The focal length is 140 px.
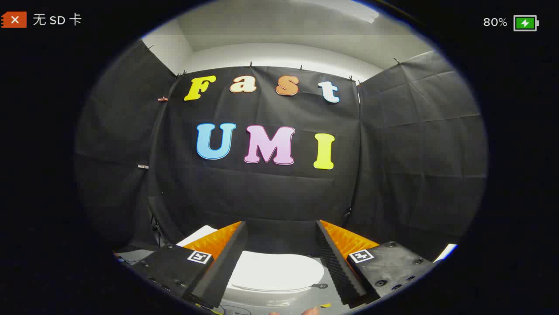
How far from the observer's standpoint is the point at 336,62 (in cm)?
119.7

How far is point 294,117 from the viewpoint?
109.5 centimetres

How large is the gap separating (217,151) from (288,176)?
569 mm

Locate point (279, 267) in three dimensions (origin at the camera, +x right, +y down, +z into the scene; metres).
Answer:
(-0.022, 0.637, 0.564)

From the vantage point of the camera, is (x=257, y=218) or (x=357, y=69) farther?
(x=357, y=69)

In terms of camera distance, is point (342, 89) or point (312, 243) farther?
point (342, 89)

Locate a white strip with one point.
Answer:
(445, 253)

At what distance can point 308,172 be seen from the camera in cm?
107.2

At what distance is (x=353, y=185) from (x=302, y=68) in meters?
1.38

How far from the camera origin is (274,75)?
43.04 inches

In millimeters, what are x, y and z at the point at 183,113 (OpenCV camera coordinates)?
(-881, -497, 964)

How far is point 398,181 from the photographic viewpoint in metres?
0.78

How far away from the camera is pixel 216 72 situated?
102.8 cm

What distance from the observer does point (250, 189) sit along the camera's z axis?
39.50 inches

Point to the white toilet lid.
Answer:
[275,271]

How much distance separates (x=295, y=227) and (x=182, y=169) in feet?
3.40

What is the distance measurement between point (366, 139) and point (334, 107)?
440 mm

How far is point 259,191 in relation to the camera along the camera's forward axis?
1010 mm

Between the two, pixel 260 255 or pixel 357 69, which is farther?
pixel 357 69
